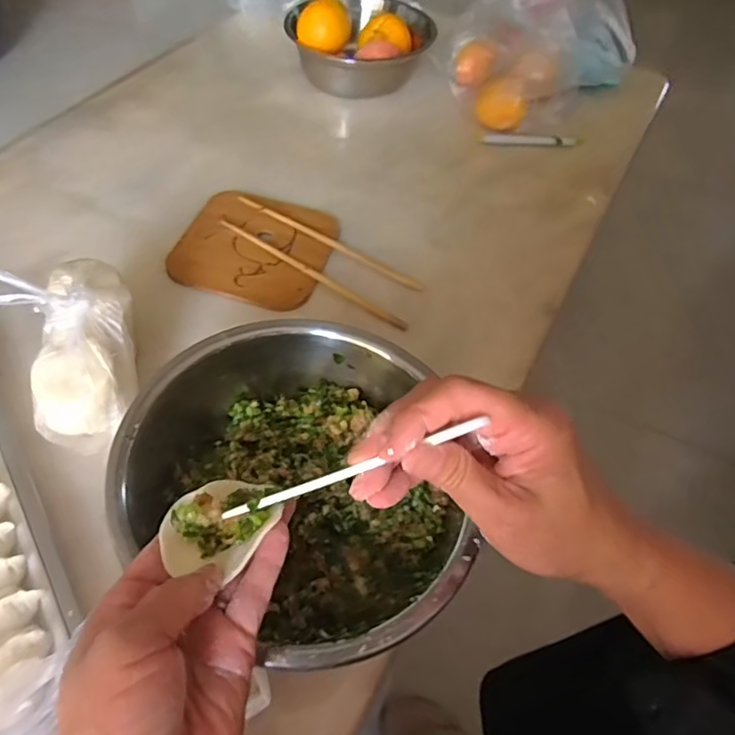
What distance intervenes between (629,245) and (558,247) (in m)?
0.51

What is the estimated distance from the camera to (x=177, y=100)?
0.80 m

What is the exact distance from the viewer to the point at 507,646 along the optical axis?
76.2 centimetres

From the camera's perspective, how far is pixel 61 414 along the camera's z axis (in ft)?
1.24

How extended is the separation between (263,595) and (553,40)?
78.0cm

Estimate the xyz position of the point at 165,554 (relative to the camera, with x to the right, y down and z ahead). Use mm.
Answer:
(-96, 89, 247)

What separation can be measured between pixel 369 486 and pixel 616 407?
88.1cm

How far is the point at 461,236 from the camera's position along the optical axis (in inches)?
25.87

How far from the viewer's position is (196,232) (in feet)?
1.98

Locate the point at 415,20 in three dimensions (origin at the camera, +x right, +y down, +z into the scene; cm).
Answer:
(6.5, -51.1, 84.4)

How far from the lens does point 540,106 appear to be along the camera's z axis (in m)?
0.78

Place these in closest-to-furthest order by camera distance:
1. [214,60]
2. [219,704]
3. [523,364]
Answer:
1. [219,704]
2. [523,364]
3. [214,60]

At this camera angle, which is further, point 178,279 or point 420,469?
point 178,279

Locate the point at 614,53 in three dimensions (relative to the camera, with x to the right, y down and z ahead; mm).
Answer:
(336, -435, 829)

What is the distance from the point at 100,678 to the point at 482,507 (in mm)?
159

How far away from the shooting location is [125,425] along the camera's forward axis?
1.104ft

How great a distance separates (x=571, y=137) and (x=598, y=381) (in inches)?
17.08

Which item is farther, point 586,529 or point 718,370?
point 718,370

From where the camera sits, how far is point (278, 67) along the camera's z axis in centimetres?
86.6

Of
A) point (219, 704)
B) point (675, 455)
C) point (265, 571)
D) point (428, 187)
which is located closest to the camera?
point (219, 704)

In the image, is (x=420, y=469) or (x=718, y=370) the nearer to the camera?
(x=420, y=469)

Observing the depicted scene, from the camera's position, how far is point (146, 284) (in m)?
0.55

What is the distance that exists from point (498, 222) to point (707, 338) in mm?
623
